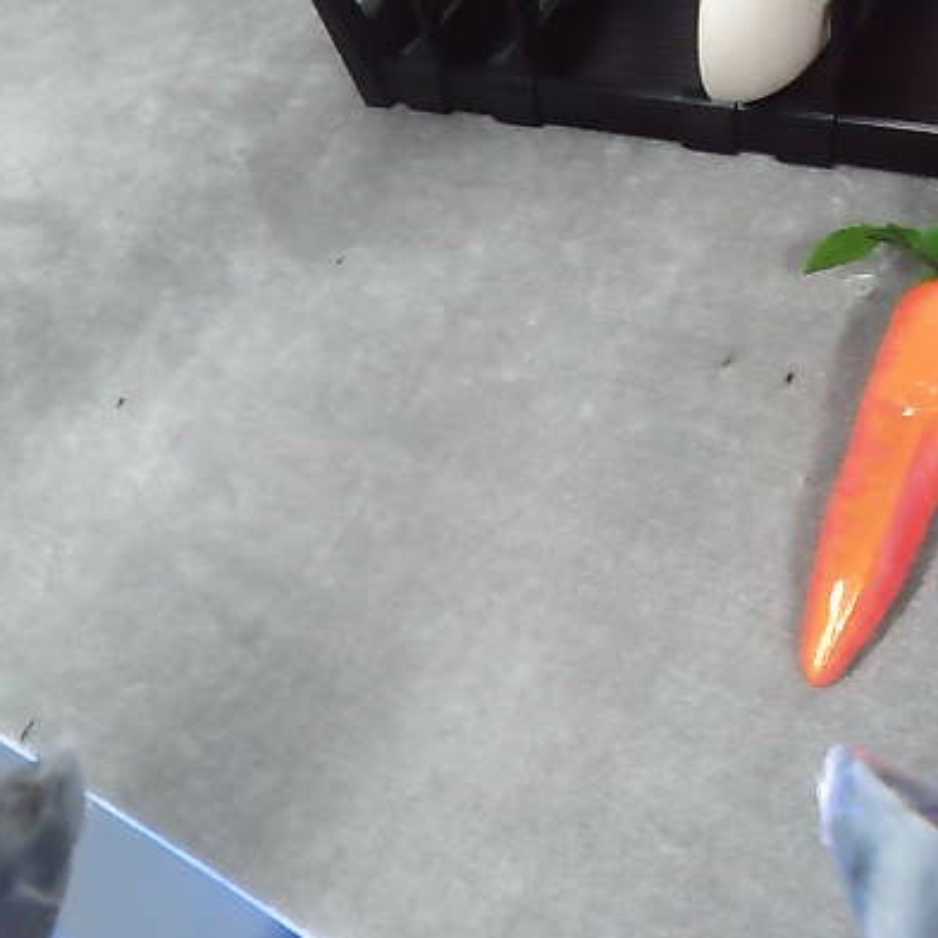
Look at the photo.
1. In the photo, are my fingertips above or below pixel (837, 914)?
The fingertips appear above pixel (837, 914) in the photo.
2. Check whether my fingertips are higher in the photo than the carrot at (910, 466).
No.
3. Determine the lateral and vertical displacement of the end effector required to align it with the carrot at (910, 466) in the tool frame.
Move 0.141m right and 0.020m down.
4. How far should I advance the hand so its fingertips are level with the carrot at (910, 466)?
About 0.212m.
